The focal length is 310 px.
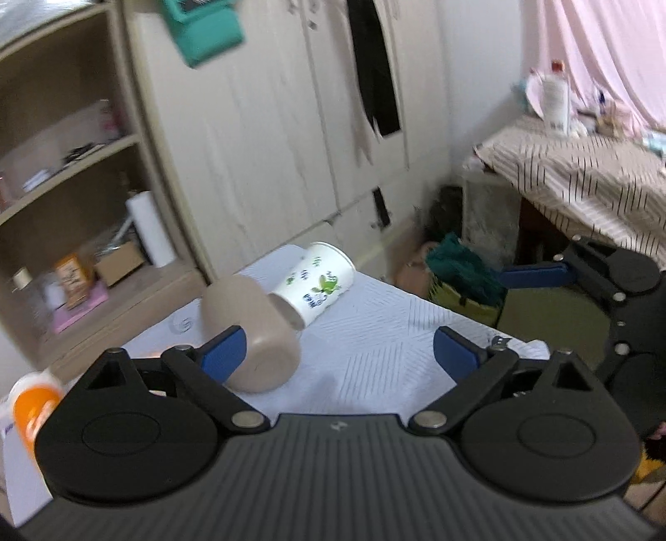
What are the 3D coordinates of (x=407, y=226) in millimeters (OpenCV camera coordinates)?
(262, -110, 1125)

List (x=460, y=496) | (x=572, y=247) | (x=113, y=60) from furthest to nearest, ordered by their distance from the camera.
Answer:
1. (x=113, y=60)
2. (x=572, y=247)
3. (x=460, y=496)

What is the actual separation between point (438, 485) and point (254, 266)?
1.402 ft

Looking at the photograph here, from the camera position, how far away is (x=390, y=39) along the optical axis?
0.783 metres

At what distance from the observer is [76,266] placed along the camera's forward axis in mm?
575

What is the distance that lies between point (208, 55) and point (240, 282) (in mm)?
446

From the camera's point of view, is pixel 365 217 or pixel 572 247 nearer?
pixel 572 247

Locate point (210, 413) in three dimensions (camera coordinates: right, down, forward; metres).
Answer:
(-0.029, 0.036, 0.060)

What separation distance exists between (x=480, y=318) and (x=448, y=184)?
0.633m

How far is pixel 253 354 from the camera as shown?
0.227m

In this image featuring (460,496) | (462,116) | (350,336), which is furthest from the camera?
(462,116)

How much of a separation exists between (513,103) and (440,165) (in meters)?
0.417

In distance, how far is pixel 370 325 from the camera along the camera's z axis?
0.315 m

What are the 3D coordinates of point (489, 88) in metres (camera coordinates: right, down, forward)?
(0.600, -0.656, 0.979)

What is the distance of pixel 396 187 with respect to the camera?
1.020m

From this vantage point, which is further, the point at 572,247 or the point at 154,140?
the point at 154,140

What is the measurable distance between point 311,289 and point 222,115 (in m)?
0.425

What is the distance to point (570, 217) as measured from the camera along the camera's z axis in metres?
0.454

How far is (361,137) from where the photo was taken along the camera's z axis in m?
0.816

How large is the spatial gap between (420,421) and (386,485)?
23 millimetres

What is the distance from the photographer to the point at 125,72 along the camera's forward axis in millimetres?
403

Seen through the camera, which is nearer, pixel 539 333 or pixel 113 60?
pixel 113 60

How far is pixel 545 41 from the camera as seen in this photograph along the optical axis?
68.2 cm
